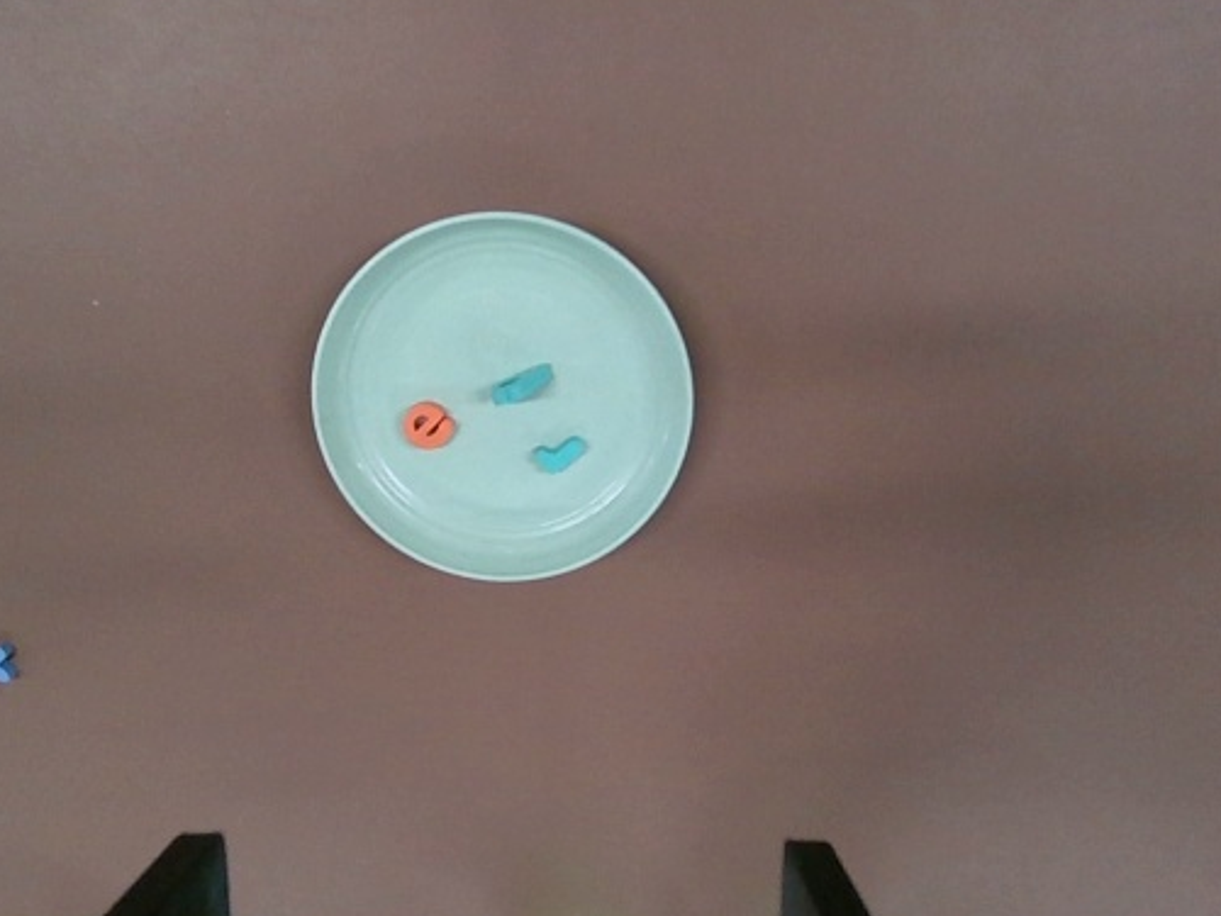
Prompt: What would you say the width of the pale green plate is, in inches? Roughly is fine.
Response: Approximately 8 in.

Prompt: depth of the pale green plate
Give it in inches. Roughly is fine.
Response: Estimated at 19 in.

